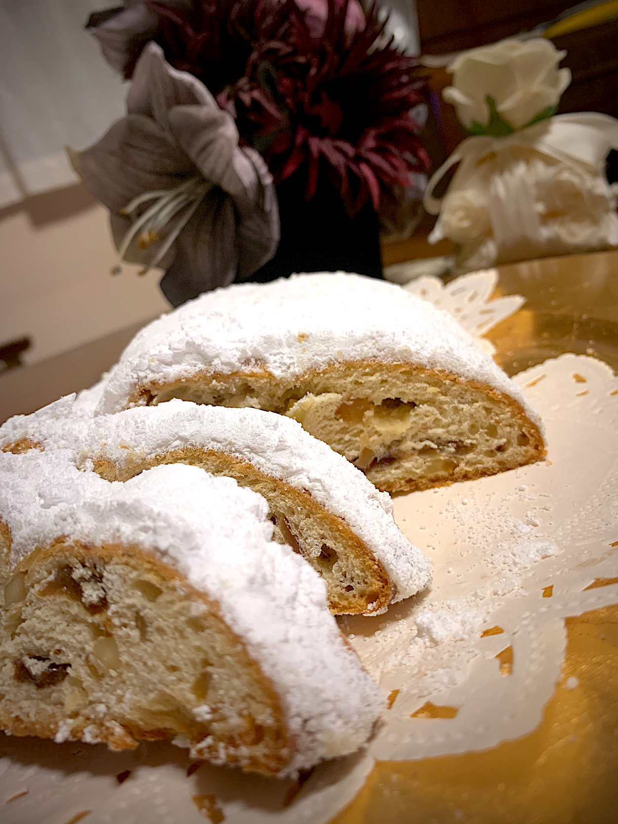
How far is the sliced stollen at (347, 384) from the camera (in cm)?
24.3
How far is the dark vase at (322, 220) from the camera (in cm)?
34.5
